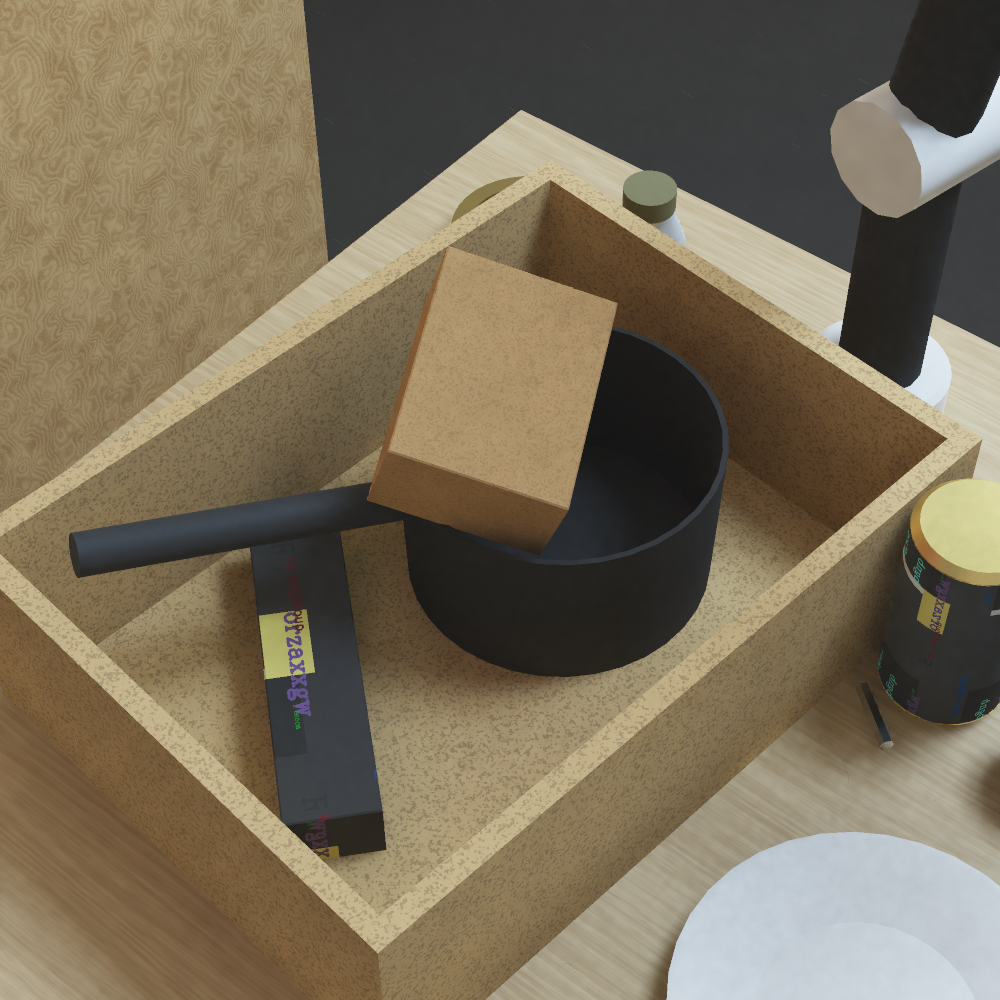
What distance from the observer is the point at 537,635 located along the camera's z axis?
3.311 feet

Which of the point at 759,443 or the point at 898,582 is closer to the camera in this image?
the point at 898,582

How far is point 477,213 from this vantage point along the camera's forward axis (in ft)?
3.60

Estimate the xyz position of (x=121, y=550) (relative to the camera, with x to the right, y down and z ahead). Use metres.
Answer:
(-0.178, 0.024, 0.940)

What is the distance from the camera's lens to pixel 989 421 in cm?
115.6

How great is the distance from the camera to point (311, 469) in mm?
1105

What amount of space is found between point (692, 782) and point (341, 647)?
188 millimetres

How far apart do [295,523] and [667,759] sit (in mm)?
214

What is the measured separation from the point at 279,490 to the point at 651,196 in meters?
0.26

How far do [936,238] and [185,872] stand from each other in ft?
1.64

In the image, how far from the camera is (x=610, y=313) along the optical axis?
992 millimetres

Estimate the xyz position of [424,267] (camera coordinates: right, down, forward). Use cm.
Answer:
(-4.1, -12.5, 107.5)

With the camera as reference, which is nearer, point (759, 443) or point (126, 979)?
point (126, 979)

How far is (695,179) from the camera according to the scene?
95.52 inches

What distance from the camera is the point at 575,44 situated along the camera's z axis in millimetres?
2605

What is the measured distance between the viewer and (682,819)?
978mm

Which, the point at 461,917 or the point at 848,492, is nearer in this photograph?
the point at 461,917
